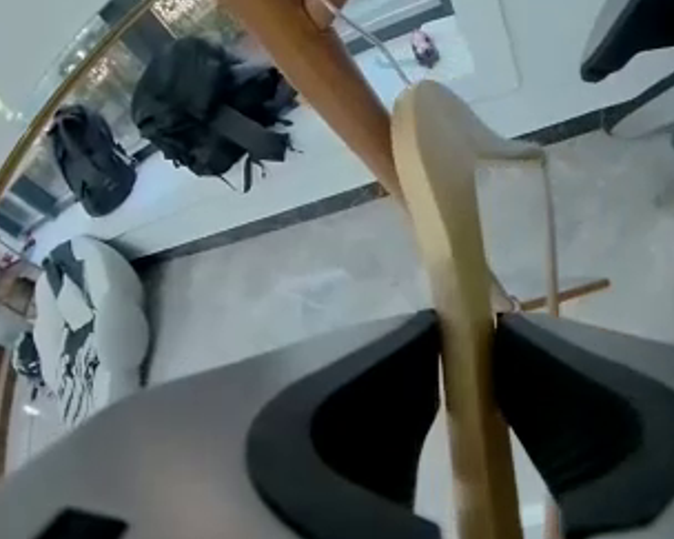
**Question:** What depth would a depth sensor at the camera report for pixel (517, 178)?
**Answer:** Pixel (517, 178) sits about 85 cm away.

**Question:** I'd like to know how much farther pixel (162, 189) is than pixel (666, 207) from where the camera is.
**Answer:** Estimated 68 cm.

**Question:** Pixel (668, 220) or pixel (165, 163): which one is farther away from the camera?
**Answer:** Pixel (165, 163), I'd say.

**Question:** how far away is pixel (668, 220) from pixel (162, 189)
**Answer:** It's about 163 cm.

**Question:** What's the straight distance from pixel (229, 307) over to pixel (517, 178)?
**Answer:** My estimate is 117 cm.

